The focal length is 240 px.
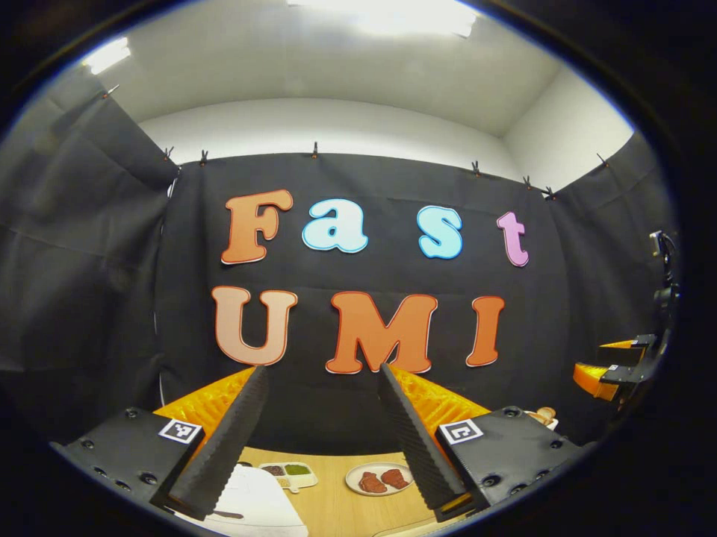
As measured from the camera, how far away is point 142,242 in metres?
0.646

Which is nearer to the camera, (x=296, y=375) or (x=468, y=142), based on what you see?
(x=296, y=375)

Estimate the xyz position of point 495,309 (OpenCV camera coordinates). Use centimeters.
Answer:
(50.5, 16.4, 75.7)

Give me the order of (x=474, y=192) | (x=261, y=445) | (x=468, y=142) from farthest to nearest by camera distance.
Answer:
(x=468, y=142) > (x=474, y=192) > (x=261, y=445)

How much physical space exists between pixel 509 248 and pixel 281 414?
1.092 m

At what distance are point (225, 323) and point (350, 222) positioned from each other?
1.972 feet

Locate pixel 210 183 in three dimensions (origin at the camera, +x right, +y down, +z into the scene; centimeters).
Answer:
(-64.1, -44.4, 84.7)

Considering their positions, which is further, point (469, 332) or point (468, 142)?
point (468, 142)

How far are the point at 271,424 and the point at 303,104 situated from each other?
1831 millimetres

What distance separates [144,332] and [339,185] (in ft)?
3.359

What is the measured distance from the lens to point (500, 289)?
78.5cm

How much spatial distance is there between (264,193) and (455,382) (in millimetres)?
1075

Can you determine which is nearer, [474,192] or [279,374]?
[279,374]

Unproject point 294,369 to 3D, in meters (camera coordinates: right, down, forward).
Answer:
(-0.195, 0.370, 0.681)

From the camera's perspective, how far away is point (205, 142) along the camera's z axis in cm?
100.0

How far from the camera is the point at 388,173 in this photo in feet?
2.787

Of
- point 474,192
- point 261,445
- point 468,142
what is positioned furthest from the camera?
point 468,142

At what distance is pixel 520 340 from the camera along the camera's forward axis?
0.743m

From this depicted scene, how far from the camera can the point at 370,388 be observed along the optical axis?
0.688 meters

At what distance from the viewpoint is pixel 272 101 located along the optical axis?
1092 mm

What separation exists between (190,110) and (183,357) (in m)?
1.879

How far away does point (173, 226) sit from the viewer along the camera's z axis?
0.800 metres

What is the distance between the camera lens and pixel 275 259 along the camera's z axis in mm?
791
